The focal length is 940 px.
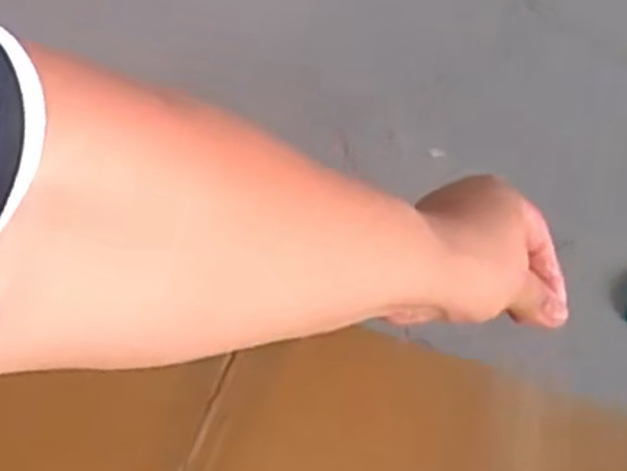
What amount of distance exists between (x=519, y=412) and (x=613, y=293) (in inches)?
31.75

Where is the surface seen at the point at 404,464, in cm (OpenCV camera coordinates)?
(5.2, 13.1, 53.8)

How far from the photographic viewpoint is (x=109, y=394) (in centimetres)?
50.6

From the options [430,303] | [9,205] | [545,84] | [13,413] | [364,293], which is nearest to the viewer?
[9,205]

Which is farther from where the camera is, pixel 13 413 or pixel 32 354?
pixel 13 413

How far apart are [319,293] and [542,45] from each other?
1660mm

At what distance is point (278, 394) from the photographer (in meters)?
0.544

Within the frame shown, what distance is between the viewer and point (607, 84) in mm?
1875

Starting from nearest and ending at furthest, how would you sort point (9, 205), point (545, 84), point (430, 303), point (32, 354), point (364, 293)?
point (9, 205) → point (32, 354) → point (364, 293) → point (430, 303) → point (545, 84)

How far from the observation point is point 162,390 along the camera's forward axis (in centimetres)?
50.7

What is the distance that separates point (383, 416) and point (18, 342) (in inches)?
11.38

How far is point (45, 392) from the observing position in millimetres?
502

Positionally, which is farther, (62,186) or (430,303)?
(430,303)

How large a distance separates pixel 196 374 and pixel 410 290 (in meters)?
0.142

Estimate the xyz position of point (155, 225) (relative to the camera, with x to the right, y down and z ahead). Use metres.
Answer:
(-0.049, -0.003, 0.289)

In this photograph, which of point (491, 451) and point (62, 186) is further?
point (491, 451)

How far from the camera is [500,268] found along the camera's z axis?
456 millimetres

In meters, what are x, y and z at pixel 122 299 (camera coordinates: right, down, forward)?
(-0.060, 0.020, 0.293)

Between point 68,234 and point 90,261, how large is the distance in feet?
0.040

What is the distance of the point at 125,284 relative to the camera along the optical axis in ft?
0.954

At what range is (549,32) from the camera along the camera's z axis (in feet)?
6.197

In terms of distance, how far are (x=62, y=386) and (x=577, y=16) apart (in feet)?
5.229

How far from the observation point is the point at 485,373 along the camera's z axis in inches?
20.84
